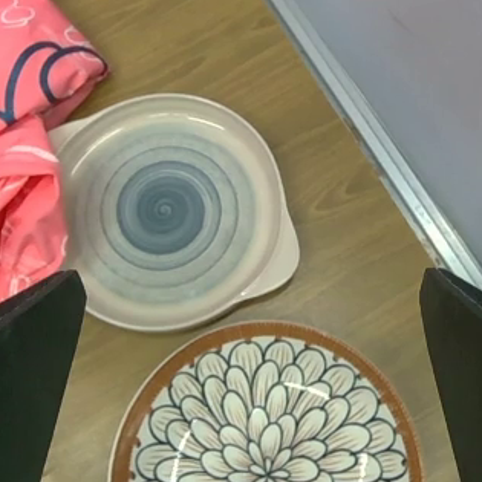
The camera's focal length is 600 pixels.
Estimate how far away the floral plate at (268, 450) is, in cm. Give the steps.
Actual span ~ 20.0 cm
Opposite edges: (115, 446), (416, 446)
Apparent span = 416 - 115 = 301 px
Depth = focal length * actual span / apparent span = 600 * 20.0 / 301 = 39.9 cm
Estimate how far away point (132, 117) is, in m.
0.485
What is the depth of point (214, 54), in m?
0.519
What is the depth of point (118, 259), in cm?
45.7
